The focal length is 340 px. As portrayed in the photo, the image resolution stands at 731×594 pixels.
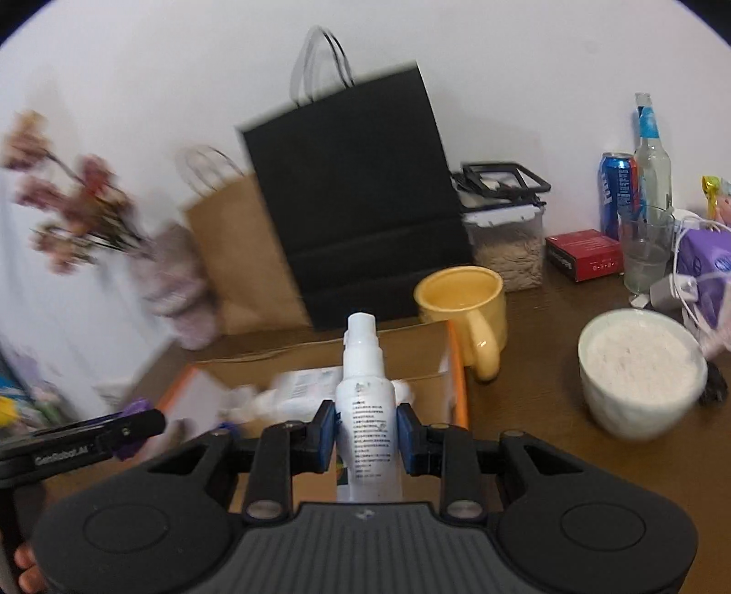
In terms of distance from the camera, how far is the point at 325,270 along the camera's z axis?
0.475m

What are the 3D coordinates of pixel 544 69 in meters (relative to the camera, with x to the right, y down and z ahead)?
(0.261, -0.380, 0.337)

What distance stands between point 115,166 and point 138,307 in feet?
1.253

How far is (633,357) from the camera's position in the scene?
0.216m

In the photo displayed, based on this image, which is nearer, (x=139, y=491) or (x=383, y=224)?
(x=139, y=491)

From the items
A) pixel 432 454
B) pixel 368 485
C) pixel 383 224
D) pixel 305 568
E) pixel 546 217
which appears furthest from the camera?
pixel 546 217

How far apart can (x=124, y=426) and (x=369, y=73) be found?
516mm

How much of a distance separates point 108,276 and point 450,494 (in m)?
0.988

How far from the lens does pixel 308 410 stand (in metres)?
0.328

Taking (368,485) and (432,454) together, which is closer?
(432,454)

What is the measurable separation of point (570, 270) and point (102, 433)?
54.2 cm

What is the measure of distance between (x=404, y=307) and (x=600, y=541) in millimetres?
444

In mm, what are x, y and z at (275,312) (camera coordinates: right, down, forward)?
(-154, -27, 561)

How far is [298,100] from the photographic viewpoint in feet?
1.418

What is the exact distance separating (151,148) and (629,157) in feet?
2.757

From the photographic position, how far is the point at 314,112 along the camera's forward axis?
0.356 meters

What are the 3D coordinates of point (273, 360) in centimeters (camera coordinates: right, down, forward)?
(-11.0, 3.7, 39.0)

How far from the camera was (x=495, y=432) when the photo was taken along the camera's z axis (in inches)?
11.03

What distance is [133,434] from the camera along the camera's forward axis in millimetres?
170

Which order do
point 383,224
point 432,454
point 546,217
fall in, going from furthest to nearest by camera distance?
point 546,217, point 383,224, point 432,454

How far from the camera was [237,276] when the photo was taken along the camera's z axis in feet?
1.832

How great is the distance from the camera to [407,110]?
1.093ft
